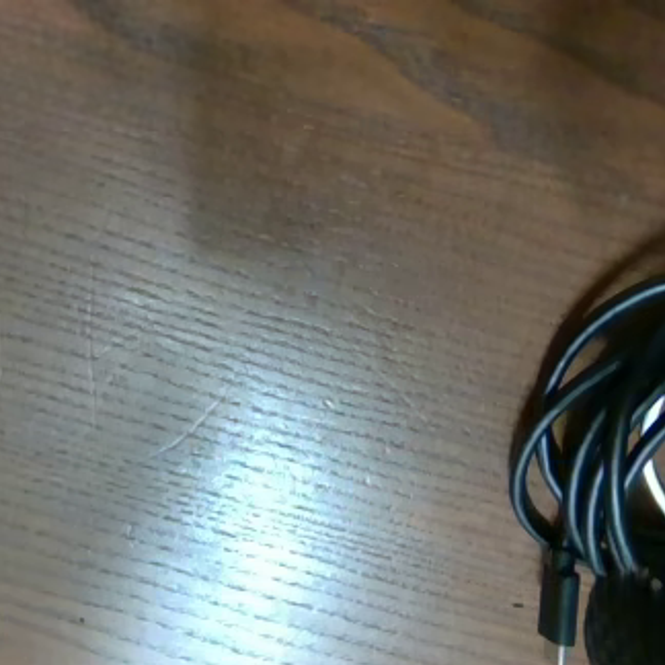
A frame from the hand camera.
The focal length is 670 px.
### How far forward along the approach axis does the small plug at (559, 602) sit relative to the gripper's fingertips, in centimetres? Roughly is fine.
7 cm

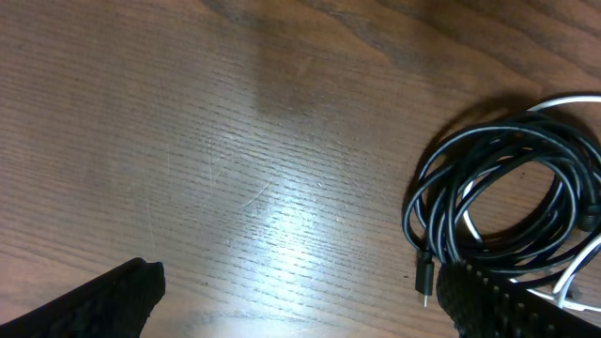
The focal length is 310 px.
### How far forward along the approach axis does the small plug at (424, 276) sit relative to the gripper's fingertips, in centimetres? Roughly is fine.
7 cm

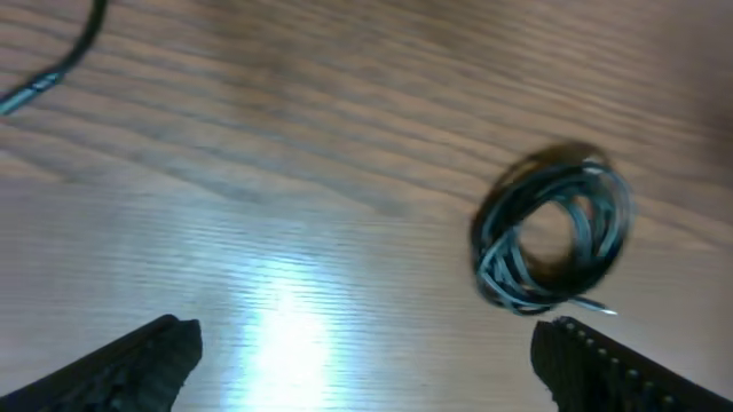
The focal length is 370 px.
### How far forward along the approach axis does the black coil at (566, 176) sit relative to the gripper's fingertips, in centimetres? Roughly is fine.
14 cm

